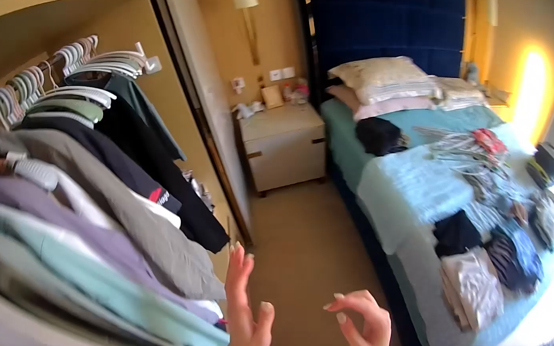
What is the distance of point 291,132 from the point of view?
5.801 feet

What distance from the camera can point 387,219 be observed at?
113.0 cm

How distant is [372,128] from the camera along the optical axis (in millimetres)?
1414

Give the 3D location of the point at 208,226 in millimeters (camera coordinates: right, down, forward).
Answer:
(-240, 189, 826)

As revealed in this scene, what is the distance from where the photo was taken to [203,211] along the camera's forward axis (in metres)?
0.790

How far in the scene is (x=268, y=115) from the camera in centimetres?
184.6

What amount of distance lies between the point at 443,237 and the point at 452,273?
180 millimetres

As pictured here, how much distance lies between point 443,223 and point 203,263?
101.2 centimetres

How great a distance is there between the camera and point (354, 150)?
141.0 cm

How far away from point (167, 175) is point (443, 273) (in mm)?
1076

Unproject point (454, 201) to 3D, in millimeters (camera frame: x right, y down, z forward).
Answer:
(891, 118, 983)

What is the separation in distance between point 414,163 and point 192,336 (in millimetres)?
1299

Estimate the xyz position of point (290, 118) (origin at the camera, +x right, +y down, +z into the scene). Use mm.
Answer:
(107, -418, 1856)

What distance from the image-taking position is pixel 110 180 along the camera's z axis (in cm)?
34.0

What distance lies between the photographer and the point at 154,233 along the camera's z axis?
0.382 metres

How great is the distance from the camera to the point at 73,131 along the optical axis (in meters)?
0.307
